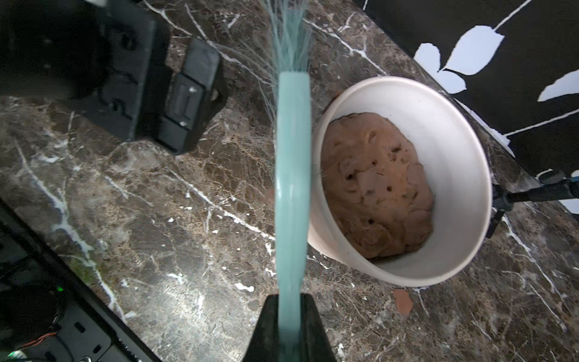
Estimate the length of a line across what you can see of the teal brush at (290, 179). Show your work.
Physical size: about 1.1 cm
Endpoints: (275, 180), (310, 179)
Apparent size = sqrt((310 - 275)^2 + (180 - 179)^2) = 35 px
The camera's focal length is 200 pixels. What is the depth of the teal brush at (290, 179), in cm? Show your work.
Distance = focal length * physical size / apparent size = 200 * 1.1 / 35 = 6.3 cm
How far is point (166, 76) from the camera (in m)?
0.119
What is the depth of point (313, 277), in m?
0.338
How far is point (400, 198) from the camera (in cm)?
26.7
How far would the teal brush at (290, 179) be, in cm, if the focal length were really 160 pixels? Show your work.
Distance = focal length * physical size / apparent size = 160 * 1.1 / 35 = 5.0 cm
